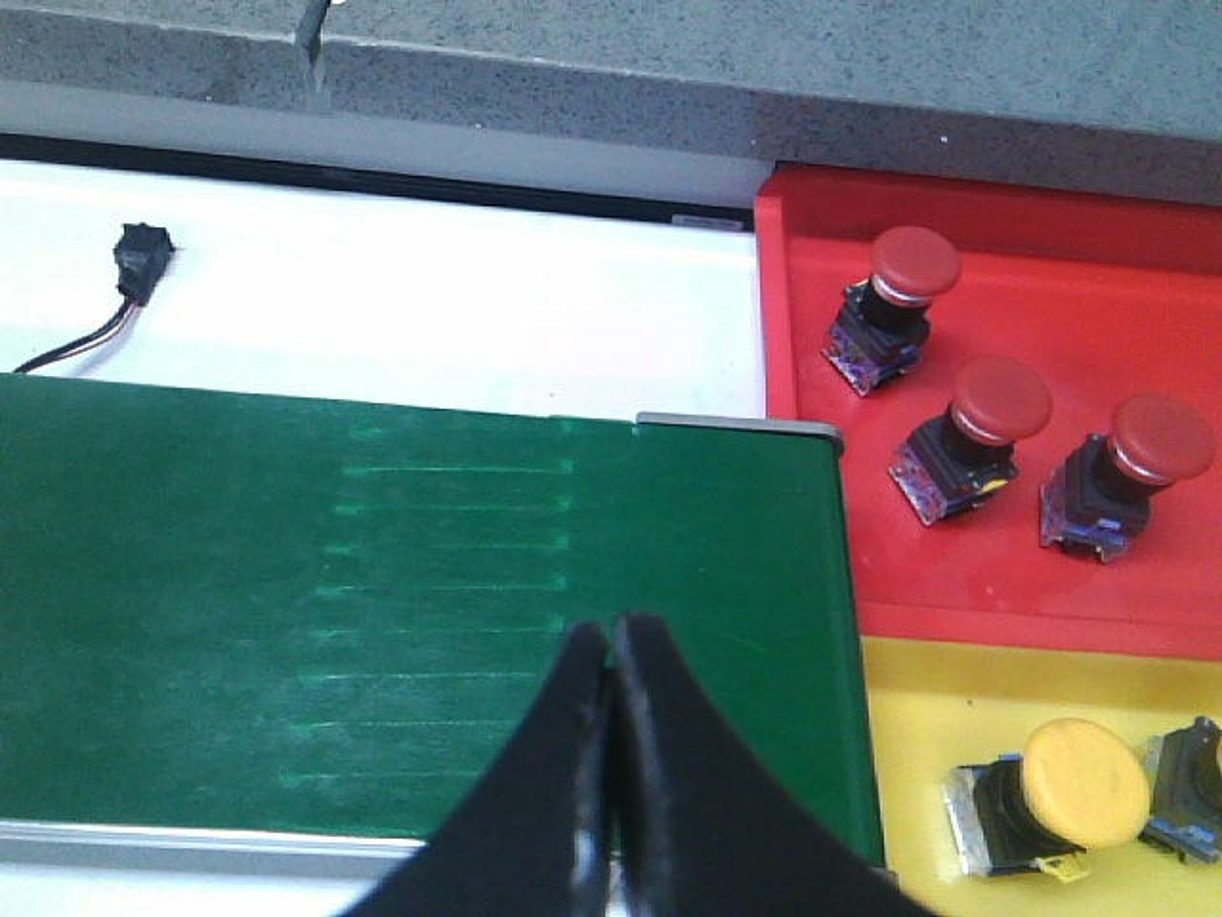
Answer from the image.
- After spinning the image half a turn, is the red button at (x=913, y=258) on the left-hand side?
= yes
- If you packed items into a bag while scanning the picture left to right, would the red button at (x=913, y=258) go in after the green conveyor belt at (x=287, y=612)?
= yes
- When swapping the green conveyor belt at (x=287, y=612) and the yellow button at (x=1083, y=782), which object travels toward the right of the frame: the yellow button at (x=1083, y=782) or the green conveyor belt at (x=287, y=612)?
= the green conveyor belt
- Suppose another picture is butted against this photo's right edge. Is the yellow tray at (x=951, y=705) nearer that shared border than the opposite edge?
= yes
